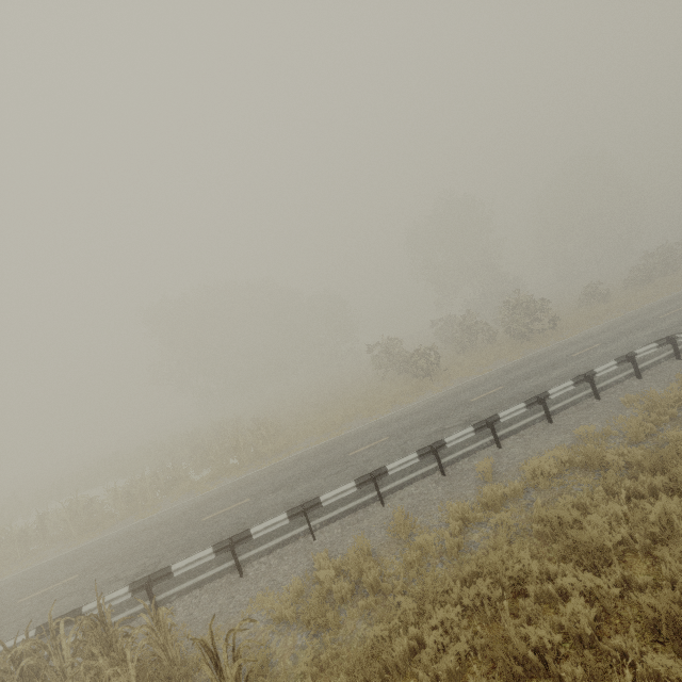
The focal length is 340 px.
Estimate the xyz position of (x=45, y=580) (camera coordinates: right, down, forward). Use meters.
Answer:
(-10.36, 8.38, 11.95)

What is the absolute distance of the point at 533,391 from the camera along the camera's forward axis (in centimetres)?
1355

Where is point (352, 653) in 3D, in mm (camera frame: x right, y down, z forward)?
(186, 5195, 5664)

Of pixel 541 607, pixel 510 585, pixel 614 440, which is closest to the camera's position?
pixel 541 607

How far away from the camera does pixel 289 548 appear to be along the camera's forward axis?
29.7 feet

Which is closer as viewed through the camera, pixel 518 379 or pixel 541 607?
pixel 541 607

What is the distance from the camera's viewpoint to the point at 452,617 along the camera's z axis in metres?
5.20

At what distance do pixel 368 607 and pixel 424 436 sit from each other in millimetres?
7171

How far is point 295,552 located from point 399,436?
628cm

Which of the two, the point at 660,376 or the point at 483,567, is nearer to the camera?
the point at 483,567

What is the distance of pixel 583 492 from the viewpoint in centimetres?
739

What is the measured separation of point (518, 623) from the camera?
5023 millimetres

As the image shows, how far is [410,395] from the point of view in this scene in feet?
68.7

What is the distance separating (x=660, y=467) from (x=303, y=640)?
7735 millimetres

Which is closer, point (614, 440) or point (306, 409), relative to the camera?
point (614, 440)

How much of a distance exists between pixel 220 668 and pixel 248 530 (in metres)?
4.51

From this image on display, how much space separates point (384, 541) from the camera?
800cm

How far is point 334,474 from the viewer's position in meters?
12.2

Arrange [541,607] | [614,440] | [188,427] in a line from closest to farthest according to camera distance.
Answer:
[541,607] < [614,440] < [188,427]

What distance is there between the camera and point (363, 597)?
21.7ft

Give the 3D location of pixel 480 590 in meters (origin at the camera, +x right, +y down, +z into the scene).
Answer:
(2.21, 3.98, 5.43)
